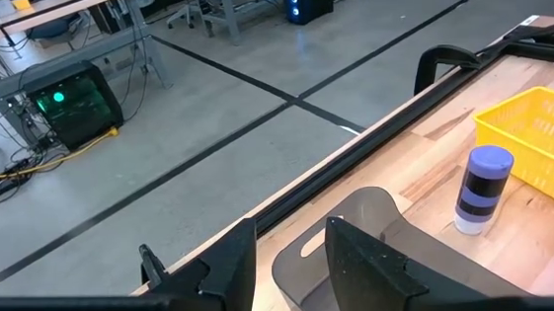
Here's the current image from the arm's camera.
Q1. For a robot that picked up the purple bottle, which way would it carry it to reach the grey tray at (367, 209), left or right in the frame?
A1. left

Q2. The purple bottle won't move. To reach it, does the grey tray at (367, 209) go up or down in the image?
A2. up

